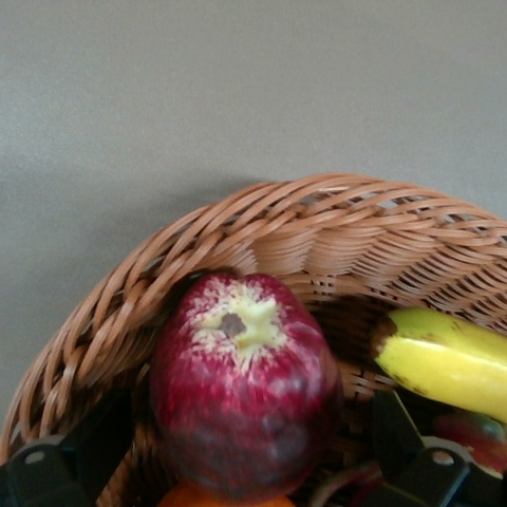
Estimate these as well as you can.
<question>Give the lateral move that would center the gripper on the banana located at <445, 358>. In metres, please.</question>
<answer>0.072 metres to the right</answer>
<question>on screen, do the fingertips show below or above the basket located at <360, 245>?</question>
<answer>Below</answer>
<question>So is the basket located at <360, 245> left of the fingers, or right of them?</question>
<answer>Right</answer>
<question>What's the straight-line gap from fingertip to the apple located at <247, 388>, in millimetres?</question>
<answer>About 57 millimetres</answer>
